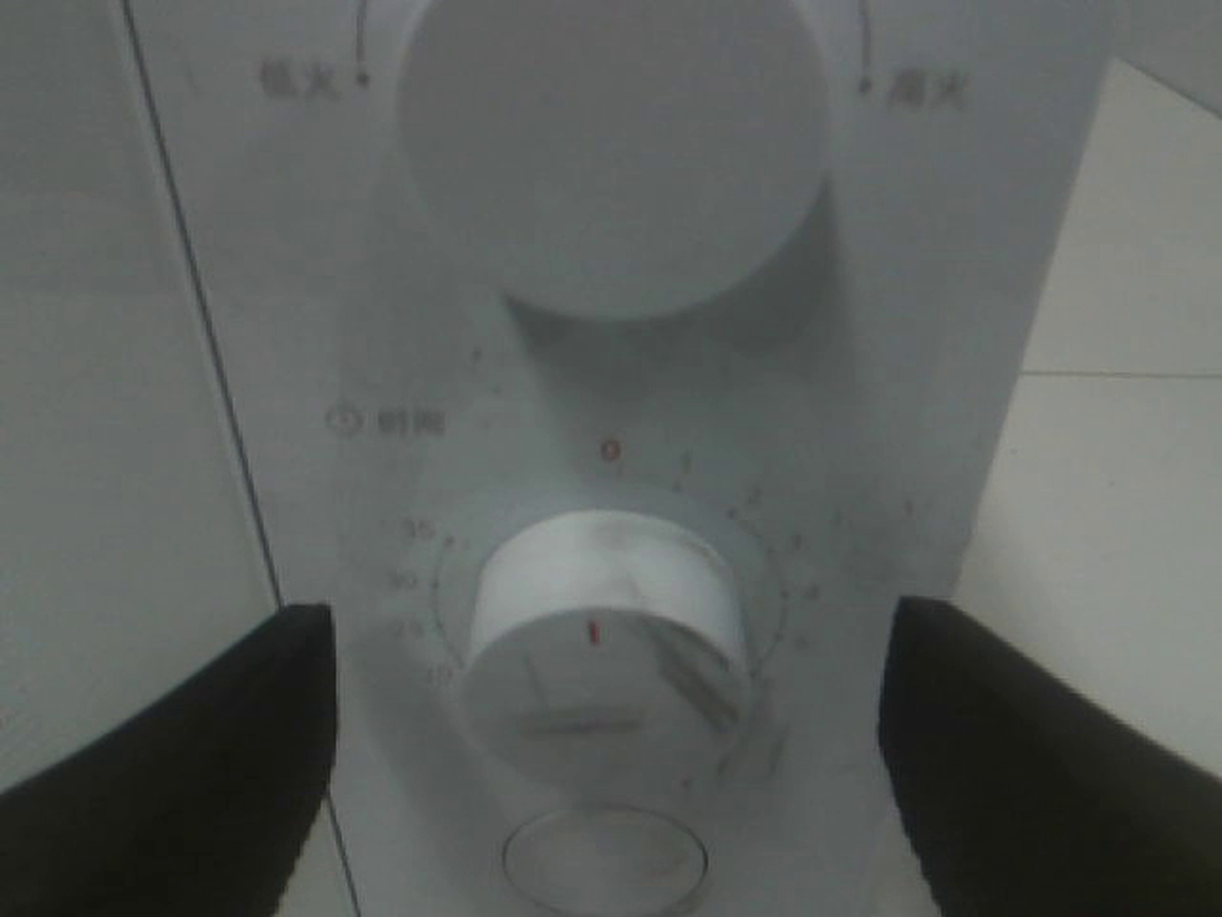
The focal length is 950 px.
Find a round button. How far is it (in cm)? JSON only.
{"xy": [602, 866], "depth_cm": 16.7}
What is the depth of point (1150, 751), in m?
0.08
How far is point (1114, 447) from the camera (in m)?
0.37
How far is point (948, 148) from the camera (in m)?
0.10
